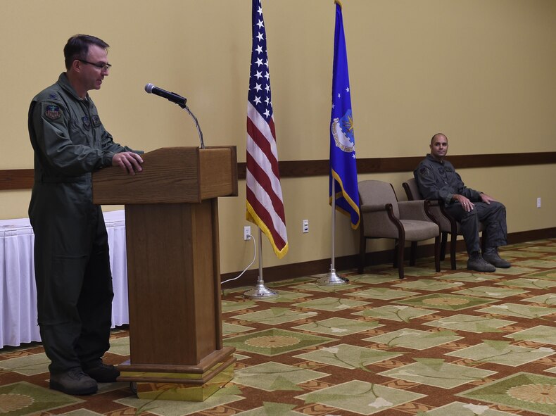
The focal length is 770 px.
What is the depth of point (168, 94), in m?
3.18
